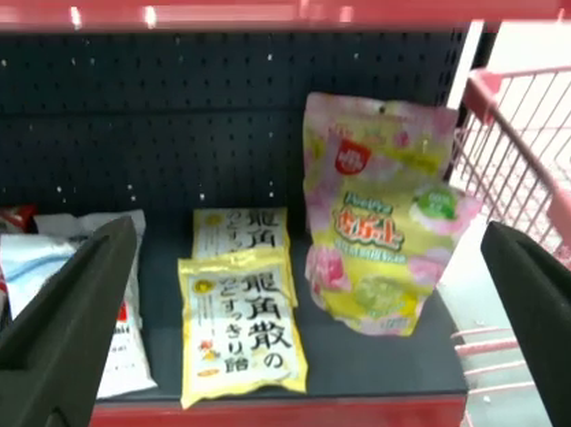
<question>Check whether the width of the yellow candy bag at pixel x=241, y=340 is under 6.2 centimeters.</question>
<answer>No</answer>
<question>depth from camera for the yellow candy bag at pixel x=241, y=340
Answer in cm. Use a full sentence.</question>
<answer>From the look of it, the yellow candy bag at pixel x=241, y=340 is 46.1 centimeters from the camera.</answer>
